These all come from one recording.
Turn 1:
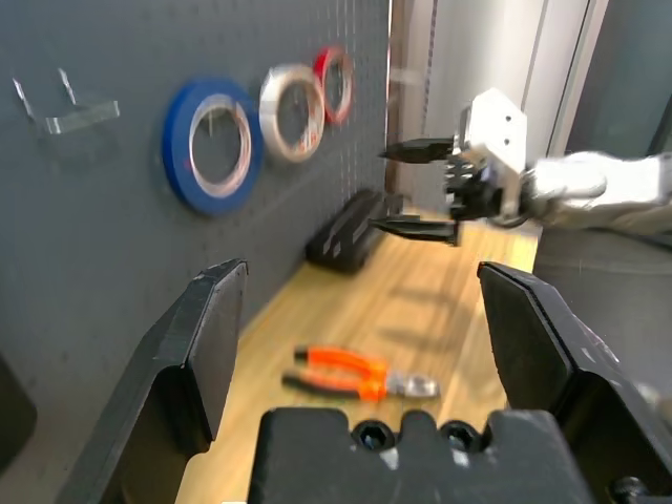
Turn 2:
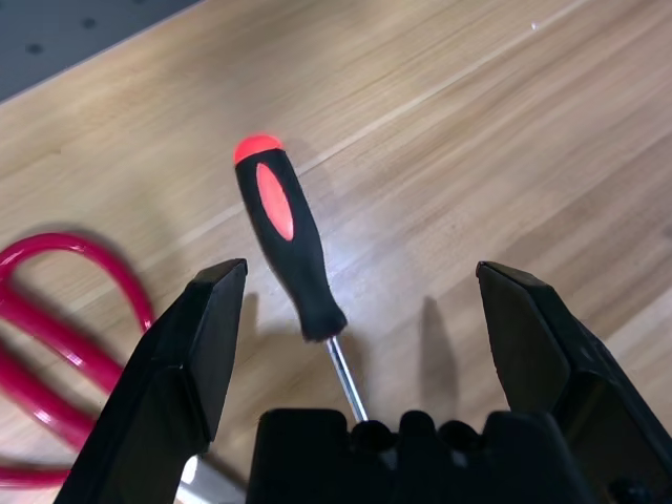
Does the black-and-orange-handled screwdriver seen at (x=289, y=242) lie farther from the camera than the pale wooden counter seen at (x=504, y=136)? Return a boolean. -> false
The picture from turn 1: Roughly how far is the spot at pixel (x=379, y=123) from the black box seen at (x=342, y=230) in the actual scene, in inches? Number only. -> 9.7
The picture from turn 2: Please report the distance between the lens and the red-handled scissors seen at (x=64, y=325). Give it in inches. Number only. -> 6.6
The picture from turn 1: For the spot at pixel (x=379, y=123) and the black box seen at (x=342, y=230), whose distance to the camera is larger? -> spot at pixel (x=379, y=123)
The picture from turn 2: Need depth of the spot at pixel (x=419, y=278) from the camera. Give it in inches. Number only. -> 6.9
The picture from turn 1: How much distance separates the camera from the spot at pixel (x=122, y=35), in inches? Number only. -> 10.8
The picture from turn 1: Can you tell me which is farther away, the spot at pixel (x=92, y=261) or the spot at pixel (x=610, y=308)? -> spot at pixel (x=610, y=308)
